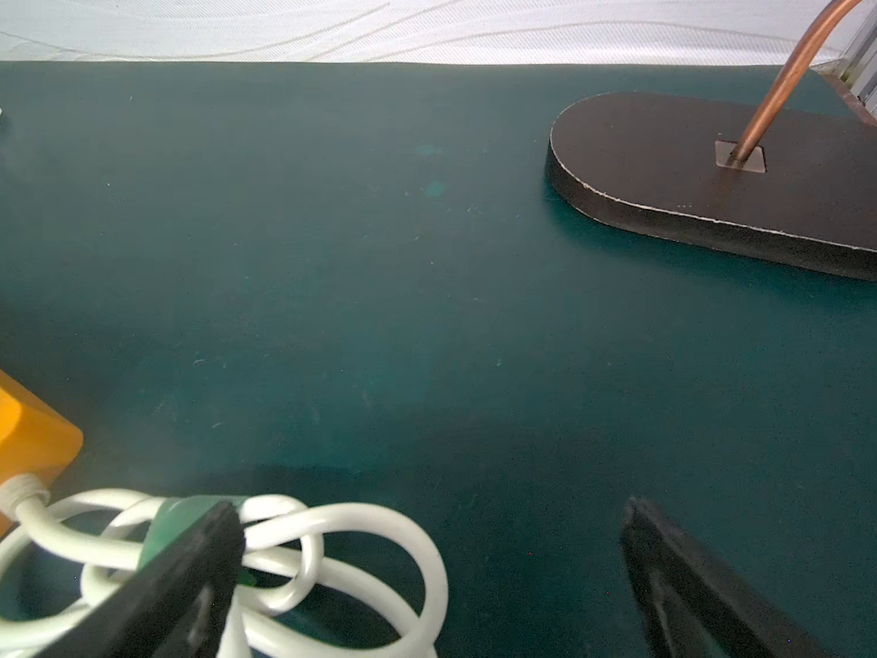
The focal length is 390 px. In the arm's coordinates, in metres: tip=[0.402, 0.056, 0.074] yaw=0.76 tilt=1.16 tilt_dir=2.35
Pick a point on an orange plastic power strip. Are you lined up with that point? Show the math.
Orange plastic power strip: at (17, 438)
Going straight down, the gripper lands at: (434, 556)
Error right in the image ≈ -0.168 m
Error up in the image ≈ 0.037 m
Image right, in the arm's axes = (cos(yaw), sin(yaw)) = (cos(0.76), sin(0.76)) = (0.725, 0.689)
Image up, in the arm's axes = (-sin(yaw), cos(yaw)) = (-0.689, 0.725)
Move = error right × image right + error up × image up = -0.168 × (0.725, 0.689) + 0.037 × (-0.689, 0.725) = (-0.147, -0.089) m
Target = tip + move = (0.402, 0.056) + (-0.147, -0.089) = (0.255, -0.033) m
Length of the move = √((-0.147)² + (-0.089)²) = 0.172 m
Lined up (within 0.02 m)? 0.172 ≥ 0.02, so no
